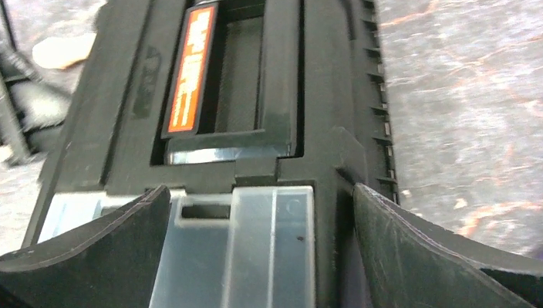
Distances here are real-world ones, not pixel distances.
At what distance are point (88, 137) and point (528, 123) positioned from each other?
0.38m

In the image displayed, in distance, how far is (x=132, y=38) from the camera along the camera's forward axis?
21.2 centimetres

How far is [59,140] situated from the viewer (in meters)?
0.19

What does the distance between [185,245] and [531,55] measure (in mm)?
400

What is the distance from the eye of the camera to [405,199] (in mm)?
327

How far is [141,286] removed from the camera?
114mm

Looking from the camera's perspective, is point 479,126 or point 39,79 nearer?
point 39,79

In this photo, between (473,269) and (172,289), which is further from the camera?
(172,289)

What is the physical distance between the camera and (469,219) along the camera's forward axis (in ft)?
1.00

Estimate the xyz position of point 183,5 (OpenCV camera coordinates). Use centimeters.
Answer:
(-5.8, -9.7, 21.7)

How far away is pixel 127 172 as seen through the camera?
0.17 metres

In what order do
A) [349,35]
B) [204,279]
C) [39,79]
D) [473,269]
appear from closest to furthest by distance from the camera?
[473,269]
[204,279]
[349,35]
[39,79]

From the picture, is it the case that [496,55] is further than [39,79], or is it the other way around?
[496,55]

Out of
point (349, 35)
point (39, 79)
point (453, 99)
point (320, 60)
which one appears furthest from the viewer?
point (453, 99)

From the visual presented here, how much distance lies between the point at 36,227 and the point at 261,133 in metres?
0.13

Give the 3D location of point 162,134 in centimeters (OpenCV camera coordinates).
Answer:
(-5.8, -1.0, 17.6)

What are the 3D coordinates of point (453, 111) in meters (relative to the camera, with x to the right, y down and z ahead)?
(0.189, -0.044, 0.352)

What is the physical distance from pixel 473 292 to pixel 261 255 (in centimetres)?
8.7

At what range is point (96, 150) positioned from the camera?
180 millimetres

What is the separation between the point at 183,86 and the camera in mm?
187

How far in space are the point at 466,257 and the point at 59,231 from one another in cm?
18.0

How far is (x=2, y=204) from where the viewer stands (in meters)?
0.47

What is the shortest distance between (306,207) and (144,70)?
0.13 meters
